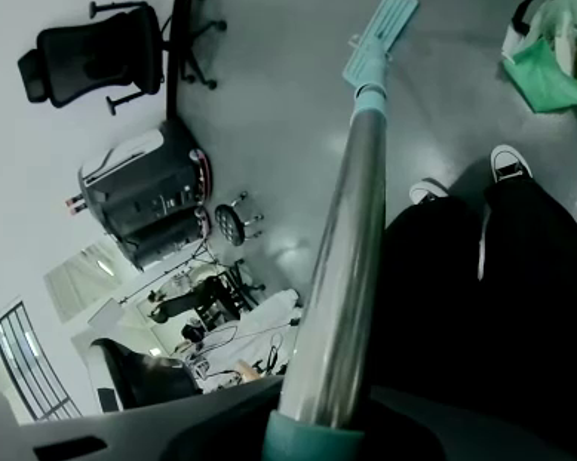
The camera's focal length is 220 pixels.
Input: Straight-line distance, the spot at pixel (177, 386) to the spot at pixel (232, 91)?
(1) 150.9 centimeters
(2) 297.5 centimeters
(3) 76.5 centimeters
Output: (1) 150.9 centimeters
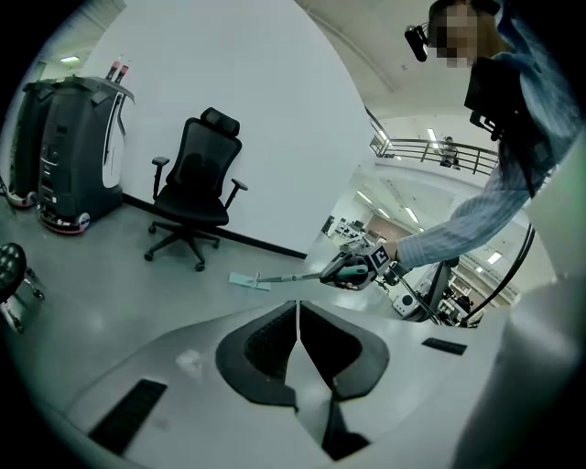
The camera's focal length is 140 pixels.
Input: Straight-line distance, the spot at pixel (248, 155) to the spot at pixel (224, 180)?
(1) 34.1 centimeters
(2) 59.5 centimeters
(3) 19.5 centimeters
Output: (1) 34.1 centimeters
